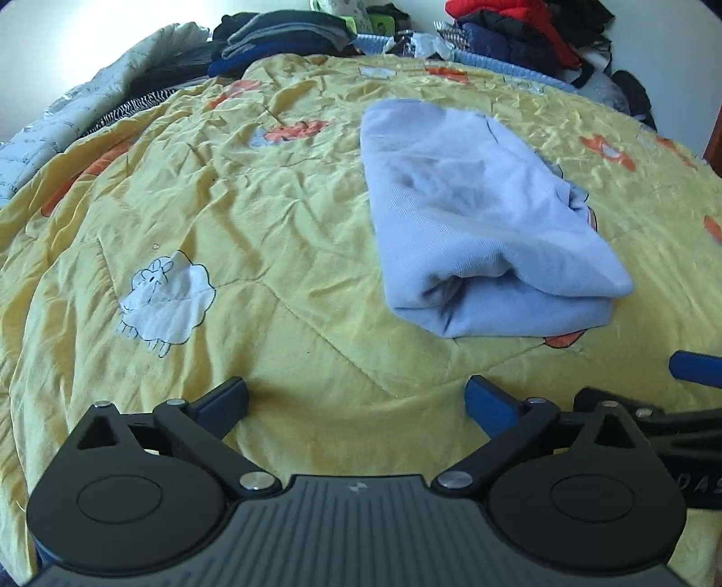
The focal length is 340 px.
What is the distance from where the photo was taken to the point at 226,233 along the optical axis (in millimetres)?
203

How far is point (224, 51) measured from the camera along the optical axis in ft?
1.797

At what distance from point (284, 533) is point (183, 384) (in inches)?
4.61

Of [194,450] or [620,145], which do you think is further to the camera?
[620,145]

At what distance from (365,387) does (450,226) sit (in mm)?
82

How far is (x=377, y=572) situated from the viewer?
3.8cm

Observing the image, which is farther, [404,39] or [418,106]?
[404,39]

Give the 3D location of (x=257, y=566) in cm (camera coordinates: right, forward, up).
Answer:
(-1.5, 3.8, -4.0)

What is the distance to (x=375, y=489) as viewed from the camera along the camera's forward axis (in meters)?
0.058

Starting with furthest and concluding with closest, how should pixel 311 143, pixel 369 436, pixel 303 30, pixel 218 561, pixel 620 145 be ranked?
1. pixel 303 30
2. pixel 620 145
3. pixel 311 143
4. pixel 369 436
5. pixel 218 561

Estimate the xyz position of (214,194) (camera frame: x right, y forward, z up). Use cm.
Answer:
(-11.0, 23.7, 8.2)

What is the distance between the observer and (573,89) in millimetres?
568

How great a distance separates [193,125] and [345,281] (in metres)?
0.299

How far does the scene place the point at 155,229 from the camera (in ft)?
0.689

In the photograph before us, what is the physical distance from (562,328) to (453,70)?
59.8 cm

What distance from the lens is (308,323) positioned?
6.55 inches

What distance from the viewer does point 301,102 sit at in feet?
1.226

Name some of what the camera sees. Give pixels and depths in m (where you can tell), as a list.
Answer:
- small light-blue garment (478,216)
- grey blanket (90,104)
- yellow quilt (270,216): 0.217 m
